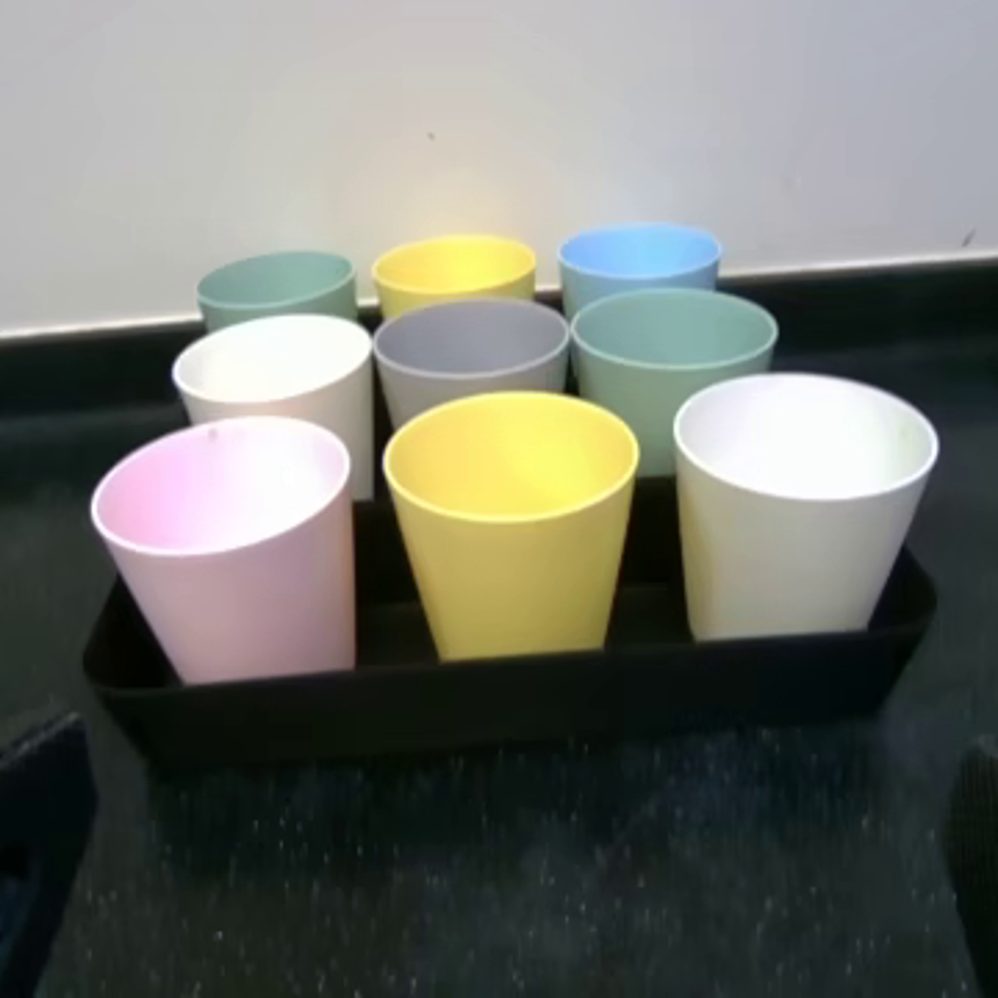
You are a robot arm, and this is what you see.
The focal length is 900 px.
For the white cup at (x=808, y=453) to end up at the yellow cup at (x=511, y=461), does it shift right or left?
left
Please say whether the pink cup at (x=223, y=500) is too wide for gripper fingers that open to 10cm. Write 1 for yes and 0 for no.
0
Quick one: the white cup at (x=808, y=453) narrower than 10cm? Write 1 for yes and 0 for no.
1
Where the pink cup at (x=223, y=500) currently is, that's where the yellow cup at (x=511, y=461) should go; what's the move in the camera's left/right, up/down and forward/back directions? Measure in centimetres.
left: 9.7 / down: 1.3 / back: 1.2
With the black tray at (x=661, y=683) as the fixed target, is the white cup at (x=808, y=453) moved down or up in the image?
down
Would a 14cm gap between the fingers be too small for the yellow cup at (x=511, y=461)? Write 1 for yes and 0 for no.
0
